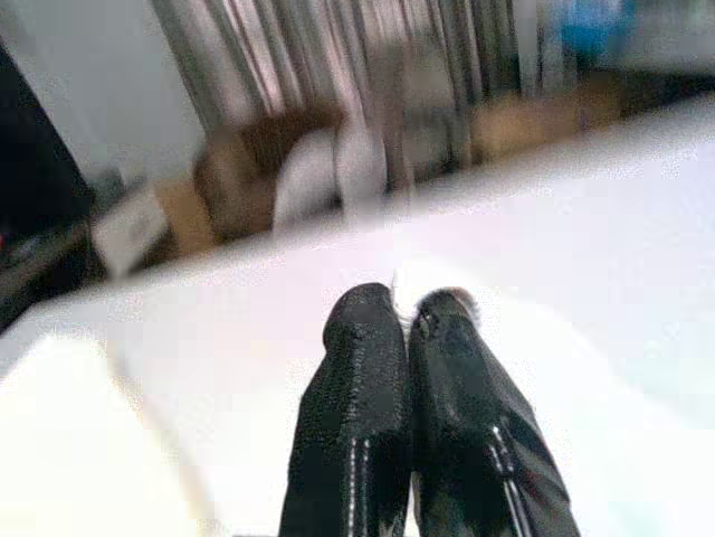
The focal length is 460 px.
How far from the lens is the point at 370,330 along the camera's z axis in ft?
0.244

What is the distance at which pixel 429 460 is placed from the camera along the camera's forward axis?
64mm

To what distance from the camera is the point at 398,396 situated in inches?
2.51

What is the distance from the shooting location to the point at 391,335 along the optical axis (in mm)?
75

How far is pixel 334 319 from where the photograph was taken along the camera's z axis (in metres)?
0.080

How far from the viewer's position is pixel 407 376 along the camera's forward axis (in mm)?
69

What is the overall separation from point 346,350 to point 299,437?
0.015 metres

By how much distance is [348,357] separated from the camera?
0.228ft

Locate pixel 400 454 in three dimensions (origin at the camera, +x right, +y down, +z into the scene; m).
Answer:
(0.006, 0.025, 0.061)

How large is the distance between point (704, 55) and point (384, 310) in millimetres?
1184

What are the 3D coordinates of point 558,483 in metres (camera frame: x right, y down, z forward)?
(0.027, 0.029, 0.060)

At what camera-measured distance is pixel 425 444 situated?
0.213ft

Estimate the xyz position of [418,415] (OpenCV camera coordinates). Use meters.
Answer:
(0.009, 0.022, 0.067)

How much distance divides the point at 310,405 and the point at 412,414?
0.016 m

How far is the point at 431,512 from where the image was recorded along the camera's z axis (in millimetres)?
64
